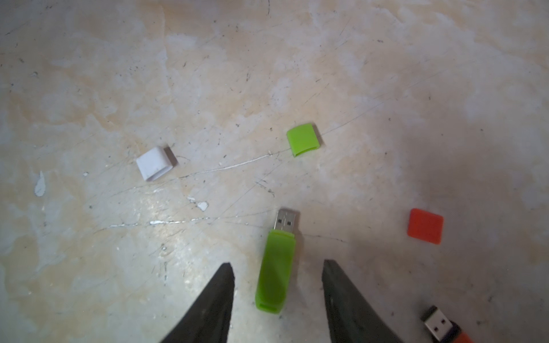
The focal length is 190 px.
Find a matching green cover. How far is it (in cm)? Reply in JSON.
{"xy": [303, 139], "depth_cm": 13.1}
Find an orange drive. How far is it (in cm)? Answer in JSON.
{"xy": [442, 326], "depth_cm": 11.3}
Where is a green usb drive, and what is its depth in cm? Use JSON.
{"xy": [276, 267], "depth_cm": 11.8}
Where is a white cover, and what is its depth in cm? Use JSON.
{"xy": [155, 163], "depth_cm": 13.1}
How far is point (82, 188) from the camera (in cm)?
13.8
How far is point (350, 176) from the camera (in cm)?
13.3
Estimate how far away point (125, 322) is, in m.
0.12
